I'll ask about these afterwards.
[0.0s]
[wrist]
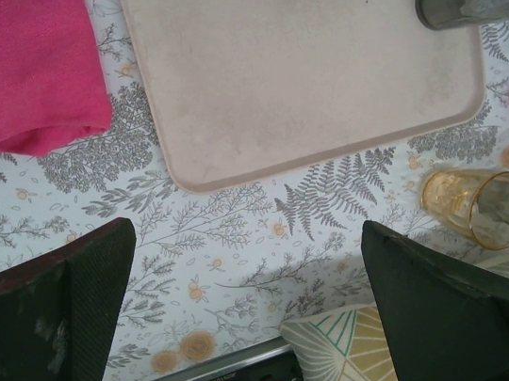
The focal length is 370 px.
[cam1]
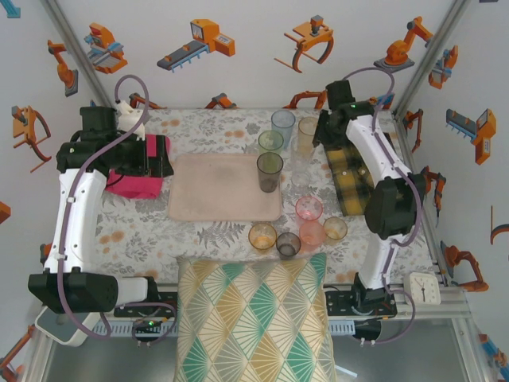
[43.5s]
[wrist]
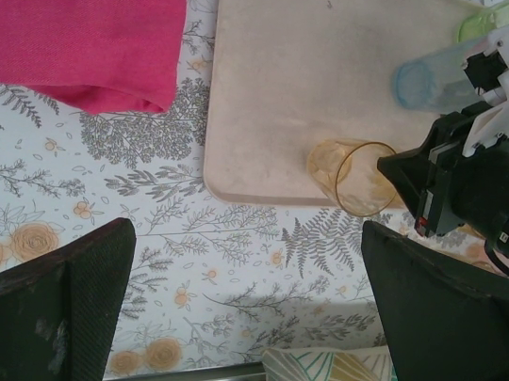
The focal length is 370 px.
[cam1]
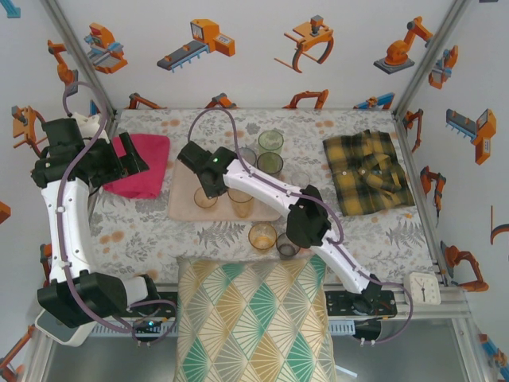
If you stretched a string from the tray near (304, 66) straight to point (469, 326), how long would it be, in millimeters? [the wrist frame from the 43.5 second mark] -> ~366 mm
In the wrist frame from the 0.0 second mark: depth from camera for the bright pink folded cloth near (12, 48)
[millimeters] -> ~290 mm
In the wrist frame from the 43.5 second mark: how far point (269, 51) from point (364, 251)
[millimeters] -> ~298 mm
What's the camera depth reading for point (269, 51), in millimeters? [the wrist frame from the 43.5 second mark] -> ~389 mm
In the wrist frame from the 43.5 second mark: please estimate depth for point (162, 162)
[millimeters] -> ~372 mm
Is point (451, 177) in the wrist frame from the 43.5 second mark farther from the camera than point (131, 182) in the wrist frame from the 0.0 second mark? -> No
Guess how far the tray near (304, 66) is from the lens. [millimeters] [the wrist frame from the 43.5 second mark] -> ~406 mm
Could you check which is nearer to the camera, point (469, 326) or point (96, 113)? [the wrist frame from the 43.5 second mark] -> Point (469, 326)
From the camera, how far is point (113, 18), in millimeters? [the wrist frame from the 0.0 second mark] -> ~341 mm
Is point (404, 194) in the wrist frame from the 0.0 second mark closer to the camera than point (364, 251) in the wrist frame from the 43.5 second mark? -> No
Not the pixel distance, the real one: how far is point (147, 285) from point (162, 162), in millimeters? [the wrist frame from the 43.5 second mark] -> ~131 mm
